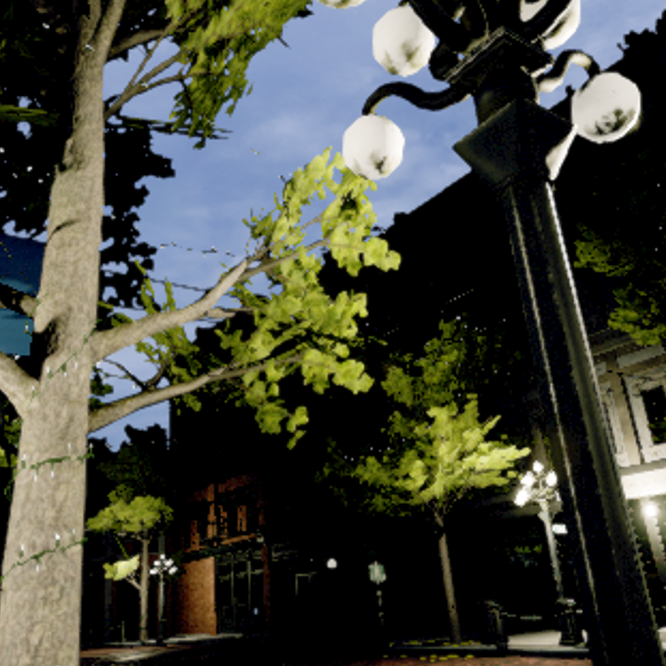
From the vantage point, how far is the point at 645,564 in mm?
16858

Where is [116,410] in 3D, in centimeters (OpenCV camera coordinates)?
(-119, 42, 372)

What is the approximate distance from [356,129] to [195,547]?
35.7 m

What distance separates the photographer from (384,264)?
5.13m

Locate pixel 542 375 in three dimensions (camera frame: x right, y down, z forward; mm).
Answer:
(560, 113, 1849)

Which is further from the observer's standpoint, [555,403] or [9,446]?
[9,446]

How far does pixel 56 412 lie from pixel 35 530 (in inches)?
20.8

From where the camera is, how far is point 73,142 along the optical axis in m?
3.85

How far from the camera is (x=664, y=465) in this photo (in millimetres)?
16445

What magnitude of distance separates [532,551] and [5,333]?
60.1 ft

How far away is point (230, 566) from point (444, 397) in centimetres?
1933

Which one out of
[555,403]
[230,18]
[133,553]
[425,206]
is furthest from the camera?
[133,553]

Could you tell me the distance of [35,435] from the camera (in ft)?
10.2

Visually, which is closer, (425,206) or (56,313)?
(56,313)

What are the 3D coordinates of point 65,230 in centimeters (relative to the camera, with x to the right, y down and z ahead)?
(-142, -55, 360)

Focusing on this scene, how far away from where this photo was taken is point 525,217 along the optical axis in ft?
6.49

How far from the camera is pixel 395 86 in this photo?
263 centimetres

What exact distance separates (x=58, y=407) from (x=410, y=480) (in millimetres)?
13375

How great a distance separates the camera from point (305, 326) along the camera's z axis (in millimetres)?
4668

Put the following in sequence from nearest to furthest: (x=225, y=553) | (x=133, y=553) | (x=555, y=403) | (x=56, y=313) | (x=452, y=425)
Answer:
1. (x=555, y=403)
2. (x=56, y=313)
3. (x=452, y=425)
4. (x=225, y=553)
5. (x=133, y=553)

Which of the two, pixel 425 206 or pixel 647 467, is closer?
pixel 647 467

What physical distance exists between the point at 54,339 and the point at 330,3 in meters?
2.15

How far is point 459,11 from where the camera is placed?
7.13 feet
